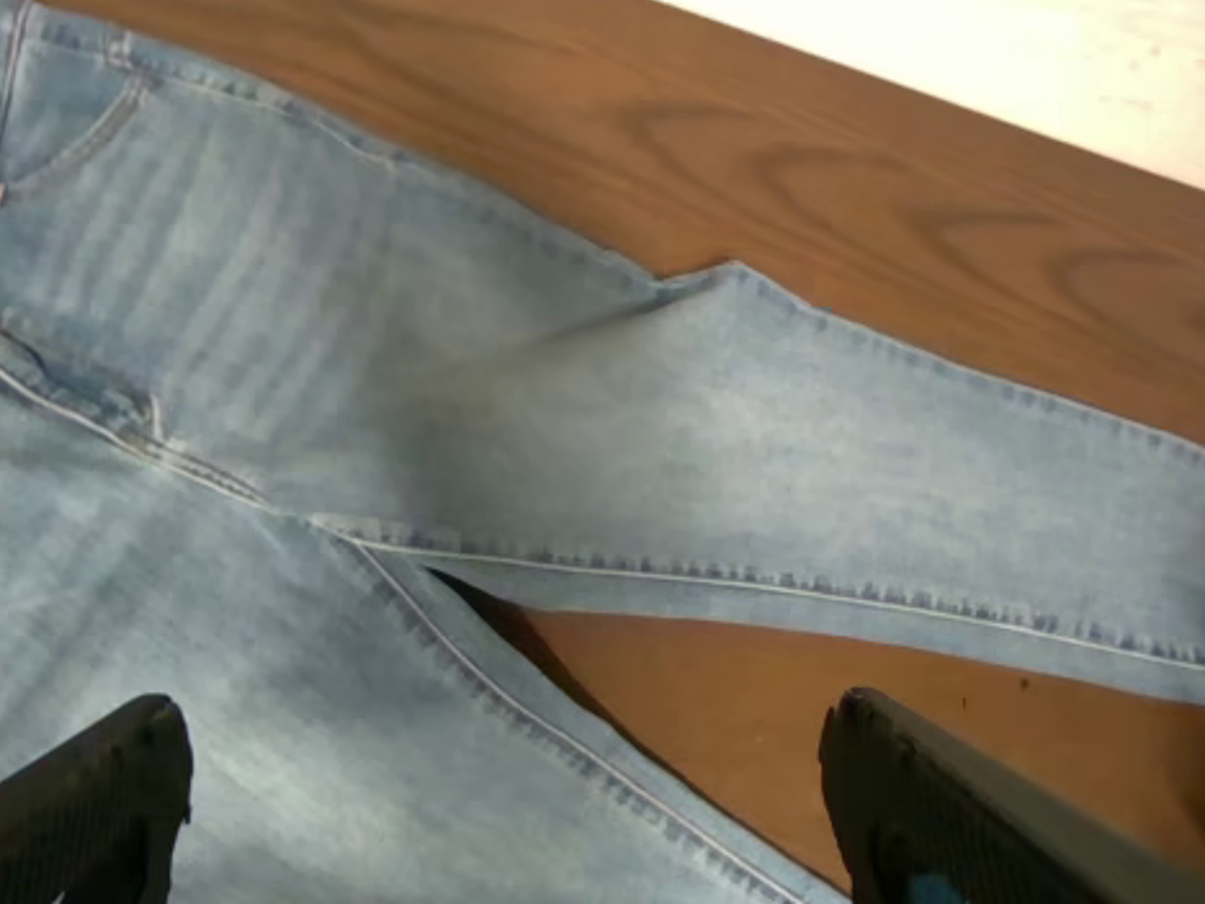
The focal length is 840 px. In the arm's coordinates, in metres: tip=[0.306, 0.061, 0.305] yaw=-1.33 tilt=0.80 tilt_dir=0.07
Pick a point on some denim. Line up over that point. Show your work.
Denim: pixel (150, 372)
Spot straight below the gripper: (390, 726)
Offset right in the image ≈ -0.129 m
Offset up in the image ≈ 0.169 m
Image right, in the arm's axes = (cos(yaw), sin(yaw)) = (cos(-1.33), sin(-1.33)) = (0.238, -0.971)
Image up, in the arm's axes = (-sin(yaw), cos(yaw)) = (0.971, 0.238)
Move = offset right × image right + offset up × image up = -0.129 × (0.238, -0.971) + 0.169 × (0.971, 0.238) = (0.133, 0.165) m
New position = tip + move = (0.306, 0.061) + (0.133, 0.165) = (0.439, 0.226) m
Distance to move = √(0.133² + 0.165²) = 0.212 m
Lined up to begin with (within 0.02 m)? 0.212 ≥ 0.02, so no
